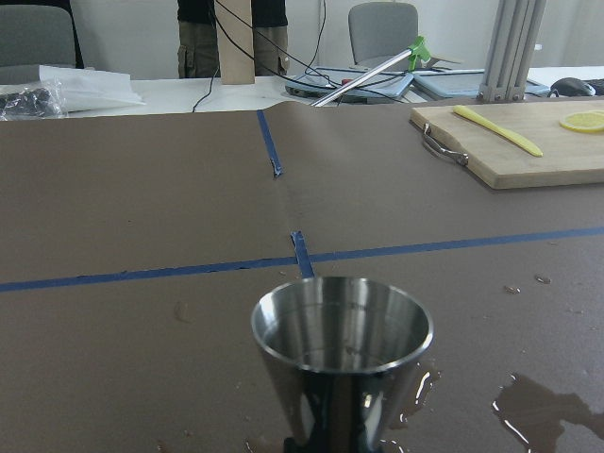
is pixel [495, 399] closer than 20 in to the camera
Write 1 for yes and 0 for no.
1
distance from camera to pixel [167, 310]? Tell me briefly.
11.7 in from the camera.
Please tell me whether pixel [18, 436] or pixel [160, 344] is farther from the camera. Tell me briefly.
pixel [160, 344]
Give the depth of pixel [238, 136] relative to the camera. Tell me briefly.
Roughly 22.9 in from the viewpoint.
Camera-to-pixel [228, 332] range? Tell me briefly.
Close to 11.0 in.
